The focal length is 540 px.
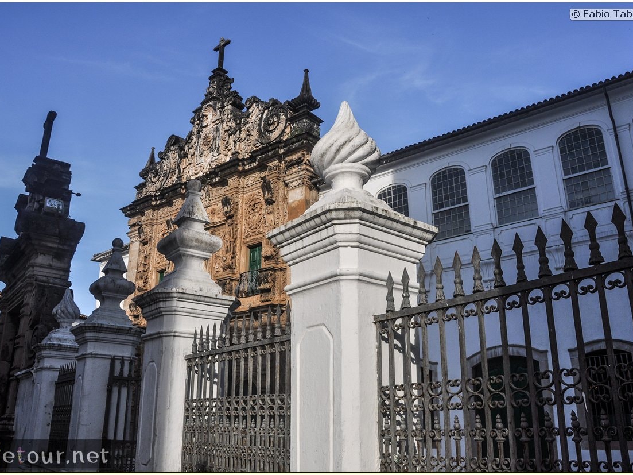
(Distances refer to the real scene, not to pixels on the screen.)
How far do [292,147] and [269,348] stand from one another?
1404 cm

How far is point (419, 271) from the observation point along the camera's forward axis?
115 inches

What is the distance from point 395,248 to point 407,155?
1112 centimetres

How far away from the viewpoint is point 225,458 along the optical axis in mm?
3731

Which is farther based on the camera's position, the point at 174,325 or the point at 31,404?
the point at 31,404

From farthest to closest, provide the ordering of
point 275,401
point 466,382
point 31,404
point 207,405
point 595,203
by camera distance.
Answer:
1. point 595,203
2. point 31,404
3. point 207,405
4. point 275,401
5. point 466,382

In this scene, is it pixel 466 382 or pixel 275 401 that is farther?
pixel 275 401

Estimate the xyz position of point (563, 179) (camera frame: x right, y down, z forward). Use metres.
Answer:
(5.46, -1.28, 12.05)

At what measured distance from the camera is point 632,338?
10.1m

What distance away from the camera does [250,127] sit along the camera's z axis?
63.7 feet

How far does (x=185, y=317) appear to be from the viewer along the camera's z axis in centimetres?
468

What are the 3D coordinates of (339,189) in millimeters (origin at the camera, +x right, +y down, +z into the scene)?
(143, -297, 3397)

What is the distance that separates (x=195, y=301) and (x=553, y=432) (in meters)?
3.24

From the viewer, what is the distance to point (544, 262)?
2.34 m

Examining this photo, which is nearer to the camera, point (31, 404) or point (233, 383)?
point (233, 383)

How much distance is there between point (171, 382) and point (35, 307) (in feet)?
26.9

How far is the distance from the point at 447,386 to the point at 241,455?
5.59 feet

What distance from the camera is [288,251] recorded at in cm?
355

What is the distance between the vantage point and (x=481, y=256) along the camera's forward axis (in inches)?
484

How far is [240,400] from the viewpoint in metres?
3.69

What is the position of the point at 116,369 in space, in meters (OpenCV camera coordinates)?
(-2.20, 1.45, 5.97)

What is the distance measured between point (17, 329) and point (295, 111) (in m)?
10.4

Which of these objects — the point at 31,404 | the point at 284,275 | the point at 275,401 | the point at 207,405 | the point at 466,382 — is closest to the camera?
the point at 466,382
